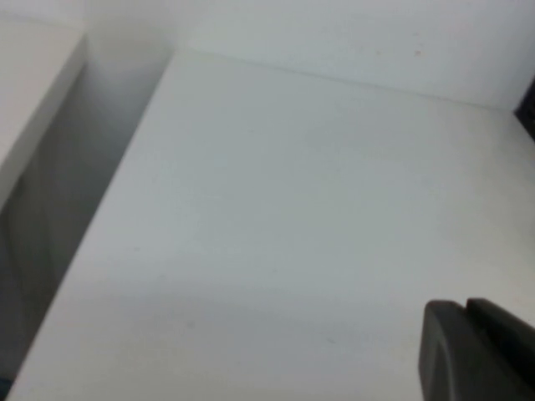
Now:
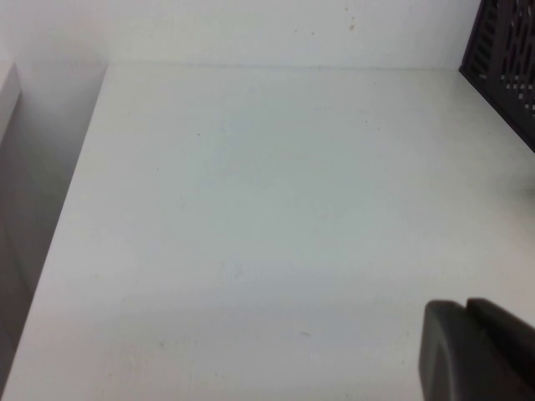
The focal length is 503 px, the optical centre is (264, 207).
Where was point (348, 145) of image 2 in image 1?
[399, 168]
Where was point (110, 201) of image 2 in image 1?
[164, 181]
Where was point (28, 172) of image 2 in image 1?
[77, 142]
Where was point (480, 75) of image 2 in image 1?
[533, 120]
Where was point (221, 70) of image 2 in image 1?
[283, 74]
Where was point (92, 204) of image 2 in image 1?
[147, 181]
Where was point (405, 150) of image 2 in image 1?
[454, 182]
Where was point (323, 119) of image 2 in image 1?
[376, 138]
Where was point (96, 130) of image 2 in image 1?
[157, 111]
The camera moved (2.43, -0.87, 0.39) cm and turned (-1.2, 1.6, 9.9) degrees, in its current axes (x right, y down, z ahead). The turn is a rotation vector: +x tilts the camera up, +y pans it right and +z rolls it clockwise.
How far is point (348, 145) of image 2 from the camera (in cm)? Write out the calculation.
Same point in image 1: (399, 168)
Lens distortion: small
Without the rotation = (399, 168) rotated by (1.2, -1.6, -9.9) degrees = (375, 136)
Disparity in x = 375 - 348 = 27 px
Pixels from centre = 375 - 264 = 111 px
Depth = (focal length × move right - pixels from centre × move ahead) / disparity = (503 × 2.43 - 111 × 0.39) / 27 = (1222.29 - 43.29) / 27 = 1179 / 27 = 43.7 cm
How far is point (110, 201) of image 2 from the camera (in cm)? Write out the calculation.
Same point in image 1: (164, 181)
Lens distortion: small
Without the rotation = (164, 181) rotated by (1.2, -1.6, -9.9) degrees = (145, 189)
Disparity in x = 145 - 110 = 35 px
Pixels from centre = 145 - 264 = -119 px
Depth = (focal length × move right - pixels from centre × move ahead) / disparity = (503 × 2.43 - (-119) × 0.39) / 35 = (1222.29 - (-46.41)) / 35 = 1268.7 / 35 = 36.2 cm
